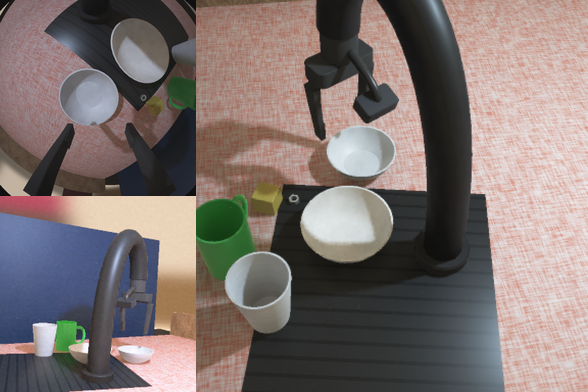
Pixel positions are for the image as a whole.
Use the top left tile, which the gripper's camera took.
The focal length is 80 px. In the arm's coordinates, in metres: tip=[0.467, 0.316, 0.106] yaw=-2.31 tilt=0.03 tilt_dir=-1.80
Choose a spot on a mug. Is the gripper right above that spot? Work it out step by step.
Mug: at (182, 92)
Where the gripper would land: (98, 105)
Gap right in the image ≈ 0.226 m
Gap up in the image ≈ 0.050 m
Image right, in the arm's axes = (cos(yaw), sin(yaw)) = (cos(-2.31), sin(-2.31)) = (-0.674, -0.739)
Image up, in the arm's axes = (-sin(yaw), cos(yaw)) = (0.739, -0.674)
Move = gap right · image right + gap up · image up = 0.226 · (-0.674, -0.739) + 0.050 · (0.739, -0.674) = (-0.115, -0.201) m
Goal = tip + move = (0.467, 0.316) + (-0.115, -0.201) = (0.352, 0.115) m
Distance to move = √((-0.115)² + (-0.201)²) = 0.232 m
Lined up (within 0.02 m)? 0.232 ≥ 0.02, so no
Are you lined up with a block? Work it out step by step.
Block: at (155, 105)
Where the gripper would land: (98, 105)
Gap right in the image ≈ 0.144 m
Gap up in the image ≈ 0.007 m
Image right, in the arm's axes = (cos(yaw), sin(yaw)) = (cos(-2.31), sin(-2.31)) = (-0.674, -0.739)
Image up, in the arm's axes = (-sin(yaw), cos(yaw)) = (0.739, -0.674)
Move = gap right · image right + gap up · image up = 0.144 · (-0.674, -0.739) + 0.007 · (0.739, -0.674) = (-0.092, -0.111) m
Goal = tip + move = (0.467, 0.316) + (-0.092, -0.111) = (0.375, 0.205) m
Distance to move = √((-0.092)² + (-0.111)²) = 0.144 m
Lined up (within 0.02 m)? 0.144 ≥ 0.02, so no
